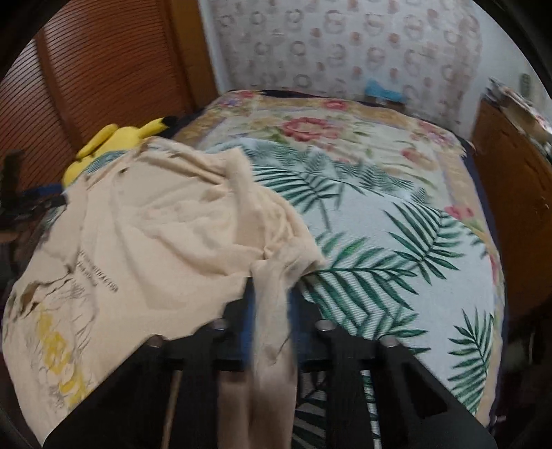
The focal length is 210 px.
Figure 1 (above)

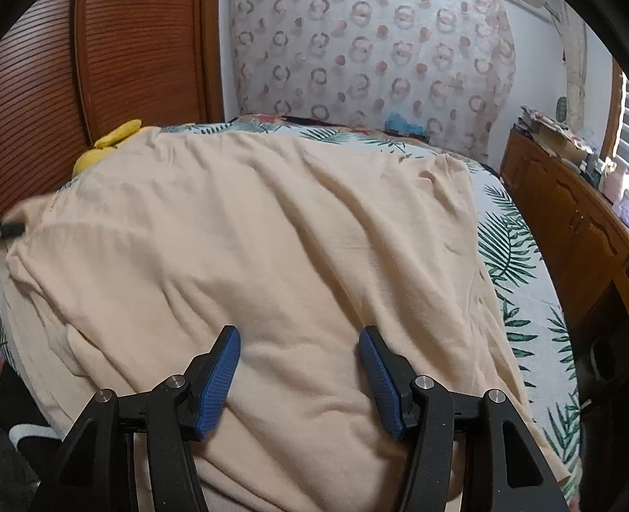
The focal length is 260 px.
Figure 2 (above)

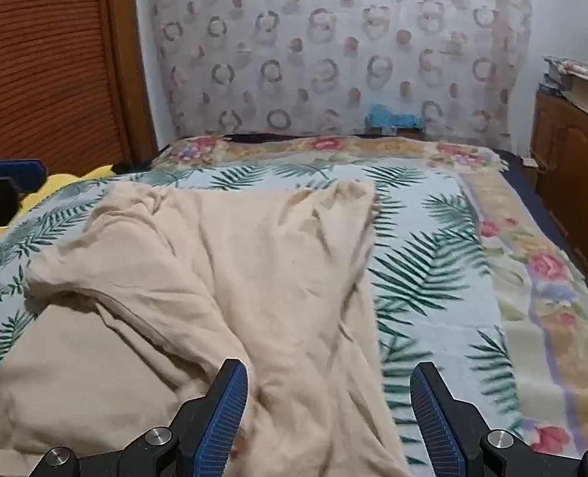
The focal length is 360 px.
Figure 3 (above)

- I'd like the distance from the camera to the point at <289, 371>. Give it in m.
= 0.180
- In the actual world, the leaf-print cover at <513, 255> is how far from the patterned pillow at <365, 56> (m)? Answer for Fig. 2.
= 2.014
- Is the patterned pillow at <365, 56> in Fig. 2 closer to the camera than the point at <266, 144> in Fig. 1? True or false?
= False.
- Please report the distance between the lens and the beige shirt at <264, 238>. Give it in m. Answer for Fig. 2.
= 0.161
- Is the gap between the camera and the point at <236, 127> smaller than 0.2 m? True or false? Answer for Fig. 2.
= False.
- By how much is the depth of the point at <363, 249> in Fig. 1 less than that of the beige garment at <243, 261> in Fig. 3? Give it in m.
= 0.151
